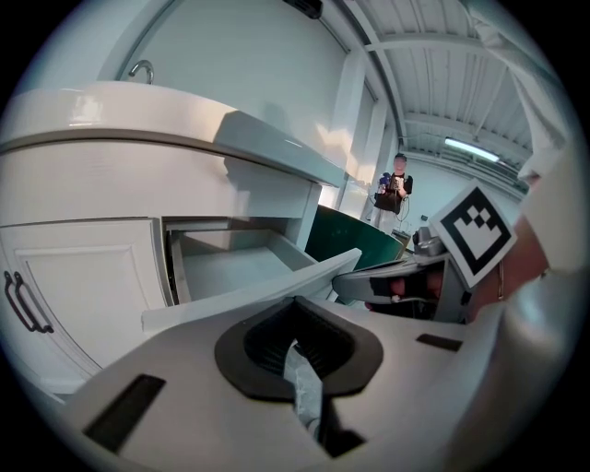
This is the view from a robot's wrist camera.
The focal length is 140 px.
What's the camera depth reading for point column 373, row 153? (in meters)
1.68
What's the camera depth reading for point column 232, row 116? (in meters)
0.12
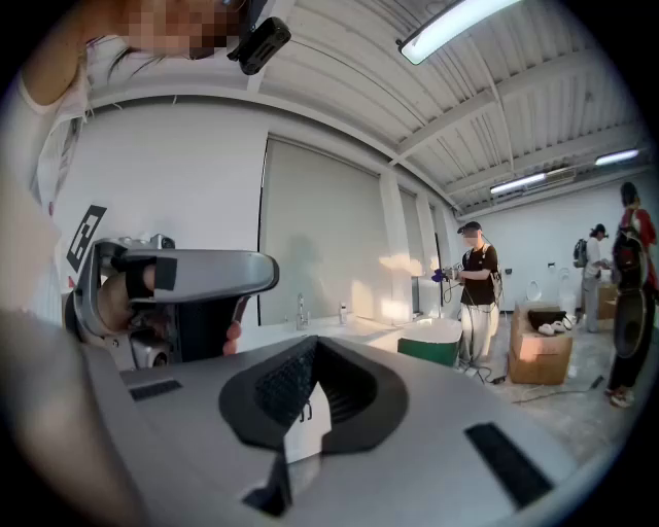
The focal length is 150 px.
What's the camera depth reading for point column 428, row 284? (in meters)
2.19
What's the camera depth reading for point column 237, row 172? (in meters)
0.91
